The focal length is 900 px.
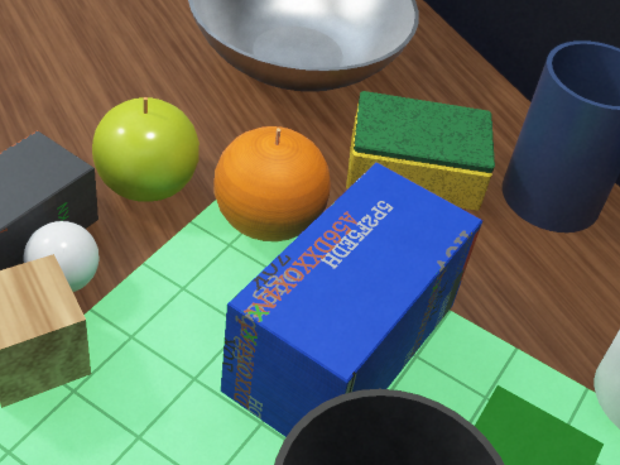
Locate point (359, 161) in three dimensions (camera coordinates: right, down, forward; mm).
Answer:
(30, -44, 553)

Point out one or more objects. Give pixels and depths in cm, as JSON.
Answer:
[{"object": "sponge", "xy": [424, 145], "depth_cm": 55.2}, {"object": "cube", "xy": [28, 329], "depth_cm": 42.0}, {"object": "bowl", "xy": [302, 14], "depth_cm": 69.4}]

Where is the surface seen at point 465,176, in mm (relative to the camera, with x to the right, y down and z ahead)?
(95, -35, 553)

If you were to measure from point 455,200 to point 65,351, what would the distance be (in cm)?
25.9

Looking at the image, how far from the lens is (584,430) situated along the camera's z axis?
1.545 feet

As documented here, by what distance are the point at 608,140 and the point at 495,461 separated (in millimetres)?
249

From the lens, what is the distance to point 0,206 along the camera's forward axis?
1.553 ft

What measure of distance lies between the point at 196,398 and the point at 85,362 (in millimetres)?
58

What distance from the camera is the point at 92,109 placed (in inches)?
23.63

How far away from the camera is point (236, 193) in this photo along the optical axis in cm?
49.7

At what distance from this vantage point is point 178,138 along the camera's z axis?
51.6cm

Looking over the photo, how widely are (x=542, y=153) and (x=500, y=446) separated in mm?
197

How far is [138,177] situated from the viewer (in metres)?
0.51

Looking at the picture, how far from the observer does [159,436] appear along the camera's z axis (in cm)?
44.1

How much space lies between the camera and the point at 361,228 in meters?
0.45
